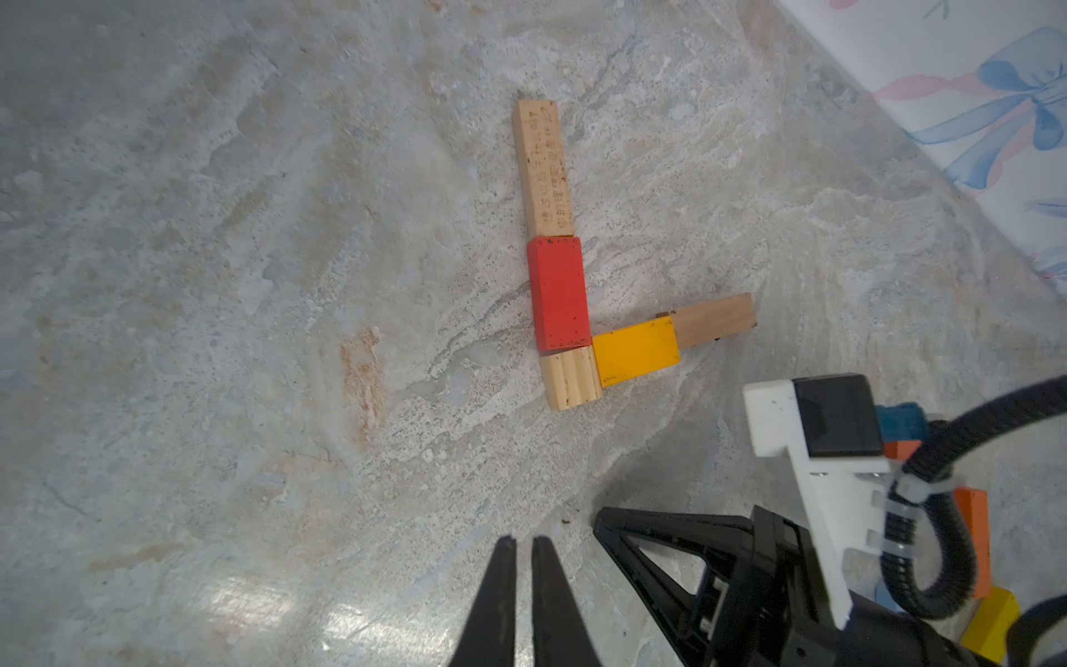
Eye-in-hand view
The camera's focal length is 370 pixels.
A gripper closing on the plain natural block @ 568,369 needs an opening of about 3.3 cm.
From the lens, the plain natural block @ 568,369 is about 21.3 cm away.
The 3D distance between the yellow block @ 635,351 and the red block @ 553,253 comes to 7.5 cm.
